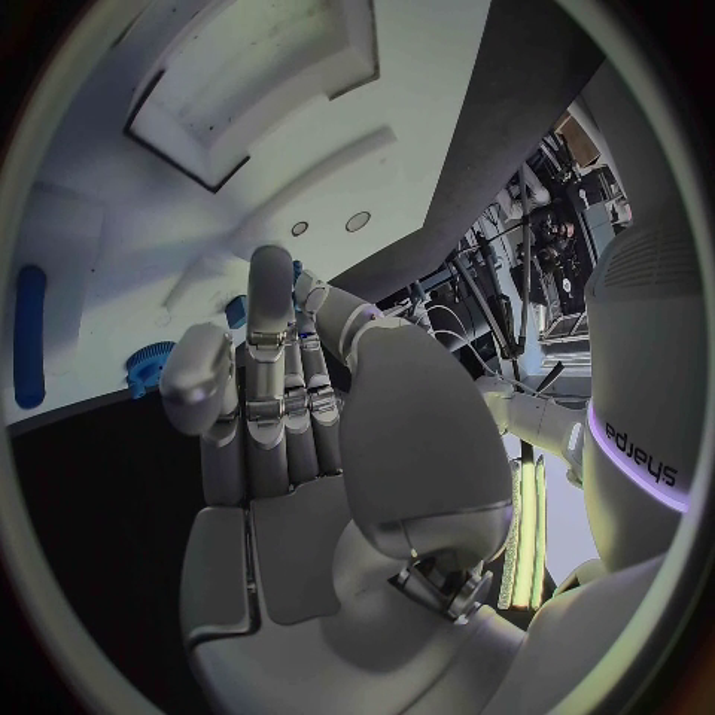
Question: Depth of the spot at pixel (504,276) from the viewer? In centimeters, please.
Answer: 243.9 cm

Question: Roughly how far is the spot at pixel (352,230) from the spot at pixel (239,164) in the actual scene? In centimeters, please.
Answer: 12.5 cm

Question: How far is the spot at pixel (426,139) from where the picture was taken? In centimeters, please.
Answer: 9.5 cm

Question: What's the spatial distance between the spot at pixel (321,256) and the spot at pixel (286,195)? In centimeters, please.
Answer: 8.9 cm

